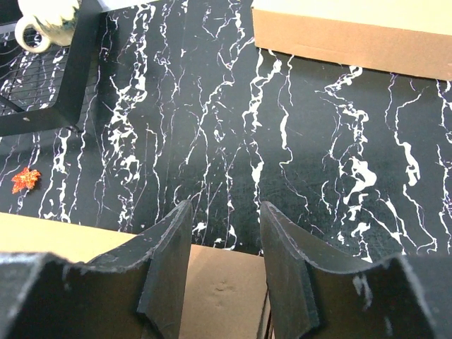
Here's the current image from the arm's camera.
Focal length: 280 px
To protect a centred gripper from the box near (402, 37), on which side should a bumper pad go, left or right?
right

After giving the photo a quarter turn to the left, is the gripper below or above the small orange-red scrap near (27, 178)?
above

